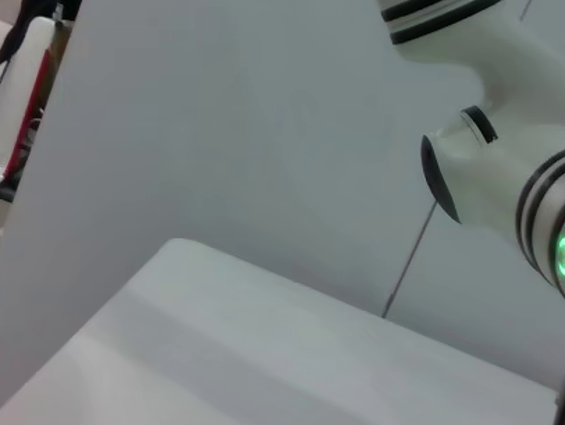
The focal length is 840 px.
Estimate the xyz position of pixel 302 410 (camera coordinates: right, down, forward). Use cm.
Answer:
(1.4, 12.9, 55.8)

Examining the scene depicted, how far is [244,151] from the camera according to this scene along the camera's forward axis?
0.816m

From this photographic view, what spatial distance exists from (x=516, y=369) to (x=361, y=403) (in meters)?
0.262

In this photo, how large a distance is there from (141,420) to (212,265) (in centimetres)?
27.2

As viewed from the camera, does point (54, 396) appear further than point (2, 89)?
No

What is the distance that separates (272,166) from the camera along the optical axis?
0.814 meters

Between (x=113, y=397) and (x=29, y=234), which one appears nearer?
(x=113, y=397)

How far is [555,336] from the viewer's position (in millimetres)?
793

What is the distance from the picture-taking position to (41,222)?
87.1cm

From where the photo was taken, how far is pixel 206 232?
33.05 inches

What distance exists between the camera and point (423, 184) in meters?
0.790

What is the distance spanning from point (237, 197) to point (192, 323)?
9.14 inches

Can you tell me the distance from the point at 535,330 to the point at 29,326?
0.508m

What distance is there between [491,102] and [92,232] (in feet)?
1.684

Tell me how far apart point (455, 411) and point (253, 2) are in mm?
407

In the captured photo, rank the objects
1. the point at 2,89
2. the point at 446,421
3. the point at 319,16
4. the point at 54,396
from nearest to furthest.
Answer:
the point at 54,396
the point at 446,421
the point at 319,16
the point at 2,89

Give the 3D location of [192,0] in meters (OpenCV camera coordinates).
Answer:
(-0.084, -0.199, 0.795)

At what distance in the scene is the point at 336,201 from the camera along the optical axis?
0.810m

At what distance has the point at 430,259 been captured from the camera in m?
0.804

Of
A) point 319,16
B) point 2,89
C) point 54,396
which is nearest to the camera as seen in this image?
point 54,396

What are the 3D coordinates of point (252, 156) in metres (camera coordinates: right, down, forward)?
(-0.029, -0.054, 0.816)

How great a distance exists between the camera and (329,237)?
0.819 m

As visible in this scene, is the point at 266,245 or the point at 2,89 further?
the point at 2,89
